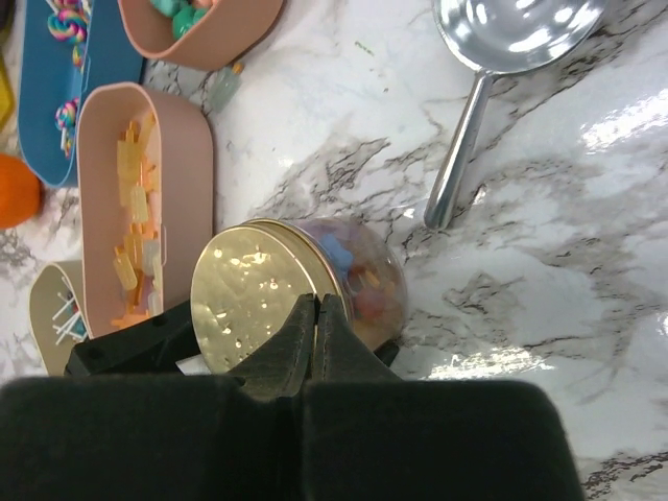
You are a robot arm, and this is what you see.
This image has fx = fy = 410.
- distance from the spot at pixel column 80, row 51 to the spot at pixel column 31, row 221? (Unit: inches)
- ~8.6 inches
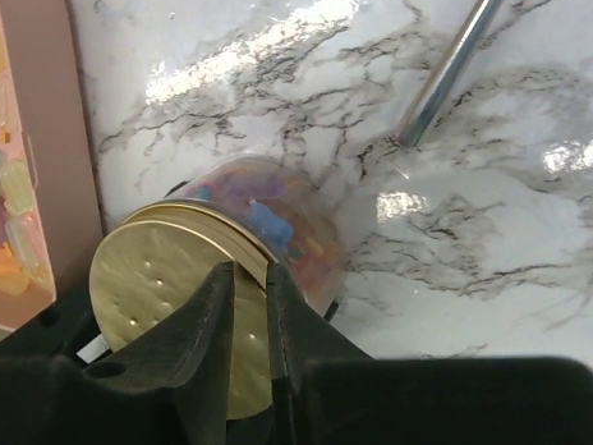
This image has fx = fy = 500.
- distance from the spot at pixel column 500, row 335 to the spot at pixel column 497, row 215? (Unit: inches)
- ~2.1 inches
